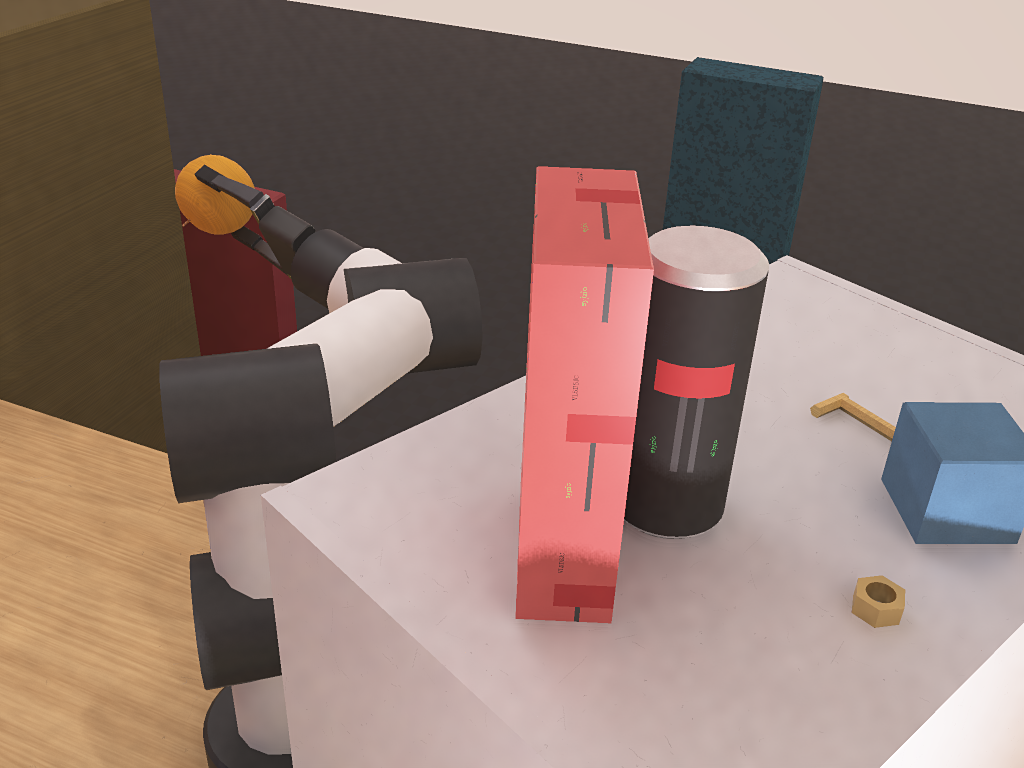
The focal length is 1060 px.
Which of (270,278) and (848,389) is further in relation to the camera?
(270,278)

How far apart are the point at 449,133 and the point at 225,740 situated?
3389 millimetres

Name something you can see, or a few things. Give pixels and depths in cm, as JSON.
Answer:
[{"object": "can", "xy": [693, 378], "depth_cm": 43.0}, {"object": "nut", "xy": [882, 594], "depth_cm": 45.0}]

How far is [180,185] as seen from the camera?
1077mm

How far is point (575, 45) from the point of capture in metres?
5.106

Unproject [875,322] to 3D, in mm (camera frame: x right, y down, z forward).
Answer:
(226, -38, 659)

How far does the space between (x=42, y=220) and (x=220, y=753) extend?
0.855m

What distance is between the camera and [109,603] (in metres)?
1.034

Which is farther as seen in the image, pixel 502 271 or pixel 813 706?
pixel 502 271

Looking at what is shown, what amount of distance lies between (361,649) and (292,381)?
11.80 inches

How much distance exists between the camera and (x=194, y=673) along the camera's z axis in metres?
0.965

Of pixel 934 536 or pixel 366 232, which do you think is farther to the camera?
pixel 366 232

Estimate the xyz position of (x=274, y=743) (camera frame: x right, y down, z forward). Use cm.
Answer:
(-18.9, 28.6, 84.6)

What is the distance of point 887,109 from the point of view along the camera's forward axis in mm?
4448

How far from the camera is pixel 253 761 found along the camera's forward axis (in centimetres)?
84.6

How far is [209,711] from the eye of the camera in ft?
2.911

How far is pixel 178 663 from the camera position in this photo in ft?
3.195

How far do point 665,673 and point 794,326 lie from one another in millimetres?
302
